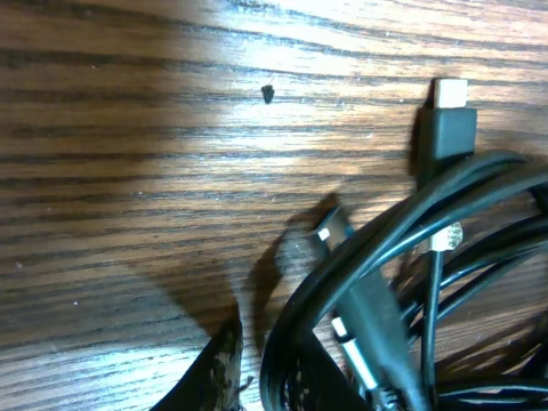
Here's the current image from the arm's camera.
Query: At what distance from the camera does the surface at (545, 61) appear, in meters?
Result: Close to 0.092 m.
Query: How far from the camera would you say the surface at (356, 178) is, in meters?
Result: It's 0.087 m away.
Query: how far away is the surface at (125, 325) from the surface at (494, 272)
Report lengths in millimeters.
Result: approx 103 mm
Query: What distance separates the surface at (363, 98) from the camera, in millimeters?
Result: Looks like 79 mm.
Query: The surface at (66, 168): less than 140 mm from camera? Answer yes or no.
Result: Yes
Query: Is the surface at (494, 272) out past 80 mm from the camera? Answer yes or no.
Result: Yes
